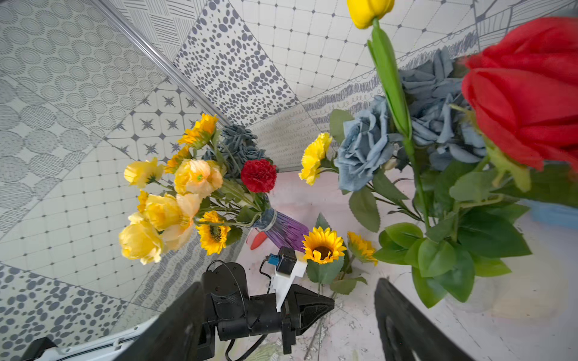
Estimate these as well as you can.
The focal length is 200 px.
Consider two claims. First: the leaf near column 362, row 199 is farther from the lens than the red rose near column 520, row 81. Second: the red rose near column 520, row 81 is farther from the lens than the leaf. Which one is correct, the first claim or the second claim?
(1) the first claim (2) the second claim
(1) the first claim
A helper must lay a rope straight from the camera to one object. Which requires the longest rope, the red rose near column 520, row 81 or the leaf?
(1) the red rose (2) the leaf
(2) the leaf
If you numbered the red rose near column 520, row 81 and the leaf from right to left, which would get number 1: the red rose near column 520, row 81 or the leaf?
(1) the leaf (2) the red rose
(2) the red rose
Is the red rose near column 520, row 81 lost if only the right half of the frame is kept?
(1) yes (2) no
(2) no
